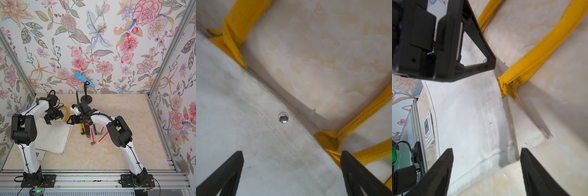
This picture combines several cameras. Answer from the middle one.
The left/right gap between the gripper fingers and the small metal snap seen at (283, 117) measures 10 millimeters to the left.
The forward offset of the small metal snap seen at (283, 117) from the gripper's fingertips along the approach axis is 38 millimeters.
